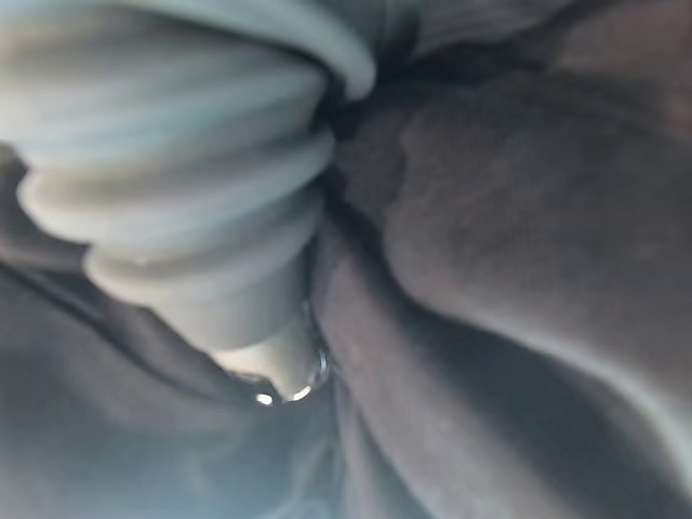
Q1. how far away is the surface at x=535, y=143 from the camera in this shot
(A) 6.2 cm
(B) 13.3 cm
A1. (A) 6.2 cm

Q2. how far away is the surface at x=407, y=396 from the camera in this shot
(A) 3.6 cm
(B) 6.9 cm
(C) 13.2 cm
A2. (B) 6.9 cm

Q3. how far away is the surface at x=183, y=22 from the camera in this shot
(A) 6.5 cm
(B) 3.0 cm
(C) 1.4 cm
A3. (A) 6.5 cm

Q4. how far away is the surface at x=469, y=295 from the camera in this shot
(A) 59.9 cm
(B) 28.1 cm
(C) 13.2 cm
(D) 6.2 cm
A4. (D) 6.2 cm

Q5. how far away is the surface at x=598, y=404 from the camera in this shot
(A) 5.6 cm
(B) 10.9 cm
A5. (A) 5.6 cm

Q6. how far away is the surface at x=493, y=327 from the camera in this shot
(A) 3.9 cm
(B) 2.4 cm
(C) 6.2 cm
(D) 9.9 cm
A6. (C) 6.2 cm

